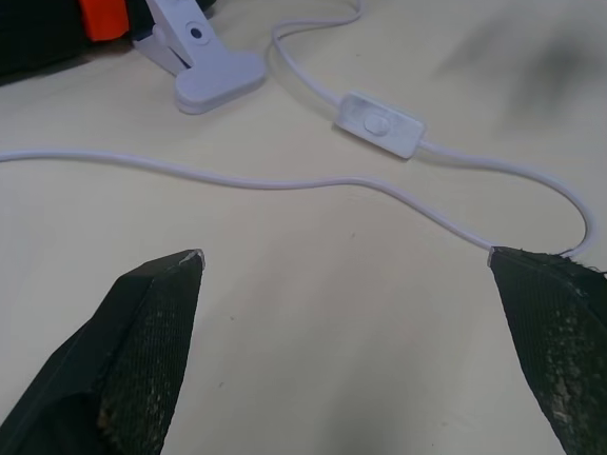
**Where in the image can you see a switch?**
(377,126)

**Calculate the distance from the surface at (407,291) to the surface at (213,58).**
20.0cm

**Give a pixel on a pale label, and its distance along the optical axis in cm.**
No pale label in view, so I can't say.

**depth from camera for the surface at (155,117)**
26.5cm

